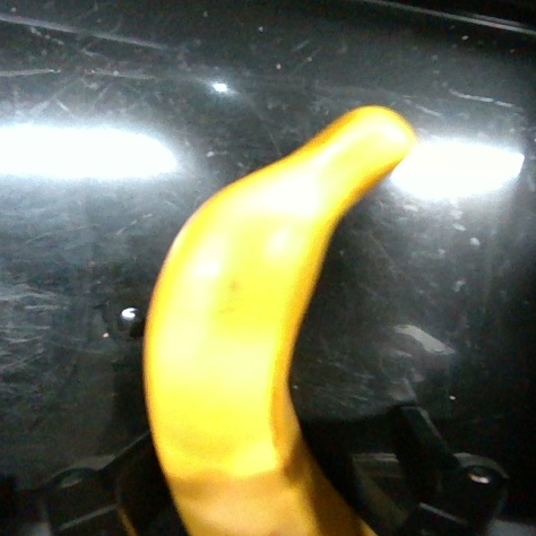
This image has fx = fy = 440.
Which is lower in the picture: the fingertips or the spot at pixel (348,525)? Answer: the spot at pixel (348,525)
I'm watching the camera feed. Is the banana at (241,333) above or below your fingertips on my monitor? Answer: above
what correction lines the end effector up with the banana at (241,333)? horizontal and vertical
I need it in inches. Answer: left 0.4, up 2.0
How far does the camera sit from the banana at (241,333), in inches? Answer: 4.2
